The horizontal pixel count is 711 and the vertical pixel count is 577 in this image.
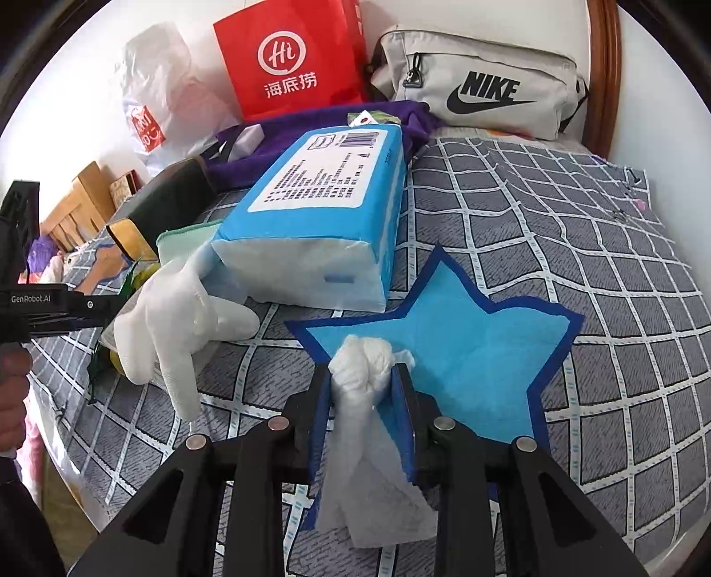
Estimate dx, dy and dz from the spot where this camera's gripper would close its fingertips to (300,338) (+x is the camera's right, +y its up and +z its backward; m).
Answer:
(-0.034, 0.017, -0.016)

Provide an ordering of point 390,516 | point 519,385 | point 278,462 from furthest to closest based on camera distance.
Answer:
point 519,385 → point 390,516 → point 278,462

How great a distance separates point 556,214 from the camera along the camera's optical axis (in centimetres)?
17.9

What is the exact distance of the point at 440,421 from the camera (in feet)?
0.249

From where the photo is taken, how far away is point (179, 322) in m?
0.104

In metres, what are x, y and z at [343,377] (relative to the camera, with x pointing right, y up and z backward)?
(-0.007, -0.031, -0.109)

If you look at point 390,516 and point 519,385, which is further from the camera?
point 519,385

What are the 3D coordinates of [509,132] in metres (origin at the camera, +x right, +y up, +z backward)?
(0.232, 0.266, -0.323)

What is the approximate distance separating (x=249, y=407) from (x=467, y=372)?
10.9 centimetres

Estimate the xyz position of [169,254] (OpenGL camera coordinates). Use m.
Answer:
(-0.148, 0.037, -0.172)

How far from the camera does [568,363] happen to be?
0.353 feet

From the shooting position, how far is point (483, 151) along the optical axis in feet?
0.869

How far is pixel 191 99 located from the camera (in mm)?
315

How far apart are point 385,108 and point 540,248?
13.18 inches

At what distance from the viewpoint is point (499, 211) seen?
18.7 centimetres

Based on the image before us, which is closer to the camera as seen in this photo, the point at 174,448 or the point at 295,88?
the point at 174,448

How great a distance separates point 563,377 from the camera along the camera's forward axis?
0.104 m

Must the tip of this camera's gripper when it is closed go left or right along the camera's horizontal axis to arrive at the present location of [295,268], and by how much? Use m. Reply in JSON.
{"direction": "left", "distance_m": 0.033}

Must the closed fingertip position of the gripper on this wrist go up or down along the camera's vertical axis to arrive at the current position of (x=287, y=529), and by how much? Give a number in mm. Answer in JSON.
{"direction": "down", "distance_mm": 62}

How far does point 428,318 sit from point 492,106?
37.2 cm

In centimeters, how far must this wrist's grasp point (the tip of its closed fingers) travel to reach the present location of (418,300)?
5.3

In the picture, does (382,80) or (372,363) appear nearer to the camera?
(372,363)

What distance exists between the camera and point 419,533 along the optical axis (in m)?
0.079

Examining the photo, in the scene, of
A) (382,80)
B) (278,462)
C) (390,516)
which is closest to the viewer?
(278,462)

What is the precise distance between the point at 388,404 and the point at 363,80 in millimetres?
470

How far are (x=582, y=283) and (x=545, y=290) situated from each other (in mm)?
43

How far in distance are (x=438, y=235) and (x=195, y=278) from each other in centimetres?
15.5
